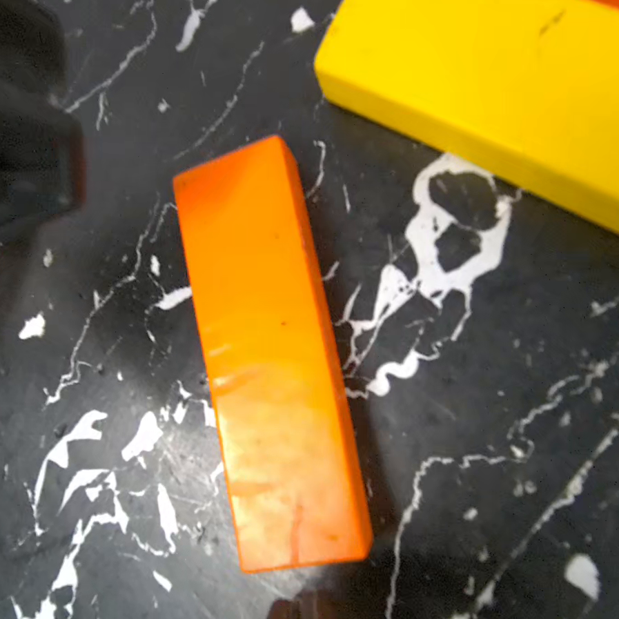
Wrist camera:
(1) how long is the thing, the orange bar at [252, 263]
Use a full sentence.
Solution: The maximum extent of the orange bar at [252, 263] is roughly 8.6 cm.
(2) Tell me how wide the orange bar at [252, 263] is. Use a full sentence.
Solution: The width of the orange bar at [252, 263] is 2.9 cm.
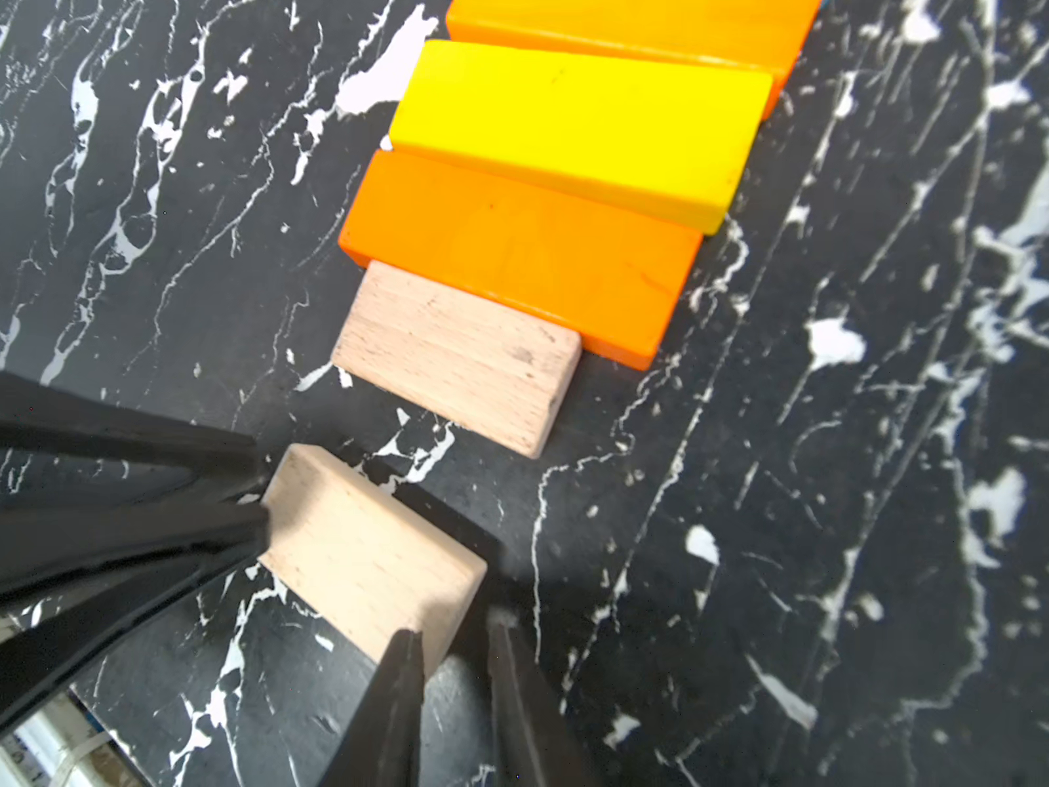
(3) how long is the thing, the wood block at [370, 564]
Use a full sentence.
Solution: The maximum extent of the wood block at [370, 564] is roughly 5.8 cm.
(4) Tell me how wide the wood block at [370, 564] is. Use a full sentence.
Solution: The width of the wood block at [370, 564] is 3.1 cm.
